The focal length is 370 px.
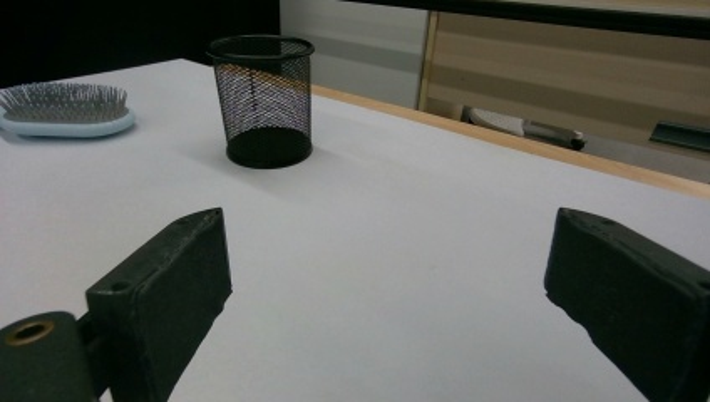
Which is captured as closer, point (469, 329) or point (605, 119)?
point (469, 329)

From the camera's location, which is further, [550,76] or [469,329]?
[550,76]

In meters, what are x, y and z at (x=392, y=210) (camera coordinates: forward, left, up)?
(0.280, -0.030, -0.007)

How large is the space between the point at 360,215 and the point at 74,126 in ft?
0.991

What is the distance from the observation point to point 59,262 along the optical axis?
0.714 ft

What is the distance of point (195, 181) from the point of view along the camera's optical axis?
0.302 meters

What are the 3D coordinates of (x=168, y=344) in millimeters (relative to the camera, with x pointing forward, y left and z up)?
(67, 35, -27)

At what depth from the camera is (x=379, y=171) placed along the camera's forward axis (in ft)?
1.086

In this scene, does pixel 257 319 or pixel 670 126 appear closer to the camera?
pixel 257 319

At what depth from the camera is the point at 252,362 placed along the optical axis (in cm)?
16.8

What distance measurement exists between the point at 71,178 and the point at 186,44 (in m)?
1.414

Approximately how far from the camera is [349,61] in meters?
1.593

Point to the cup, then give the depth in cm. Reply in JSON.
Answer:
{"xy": [262, 99], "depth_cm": 29.2}

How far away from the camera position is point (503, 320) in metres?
0.195

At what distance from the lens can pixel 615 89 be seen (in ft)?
3.769

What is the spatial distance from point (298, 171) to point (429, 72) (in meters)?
1.295

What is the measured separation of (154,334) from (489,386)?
15.2cm

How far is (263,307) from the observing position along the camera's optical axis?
196 mm
